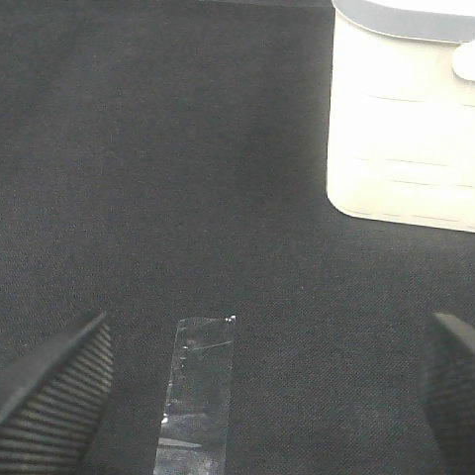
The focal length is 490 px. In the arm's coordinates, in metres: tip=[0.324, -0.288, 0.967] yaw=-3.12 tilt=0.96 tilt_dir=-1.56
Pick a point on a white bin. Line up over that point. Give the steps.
White bin: at (454, 129)
Going straight down, the gripper lands: below the image
Offset right in the image ≈ 0.135 m
Offset up in the image ≈ 0.200 m
Image right, in the arm's axes = (cos(yaw), sin(yaw)) = (cos(-3.12), sin(-3.12)) = (-1.000, -0.022)
Image up, in the arm's axes = (-sin(yaw), cos(yaw)) = (0.022, -1.000)
Move = offset right · image right + offset up · image up = 0.135 · (-1.000, -0.022) + 0.200 · (0.022, -1.000) = (-0.131, -0.203) m
New position = tip + move = (0.324, -0.288) + (-0.131, -0.203) = (0.193, -0.491) m
Length of the move = √((-0.131)² + (-0.203)²) = 0.242 m
Lined up before moving (within 0.02 m)? 0.242 ≥ 0.02, so no
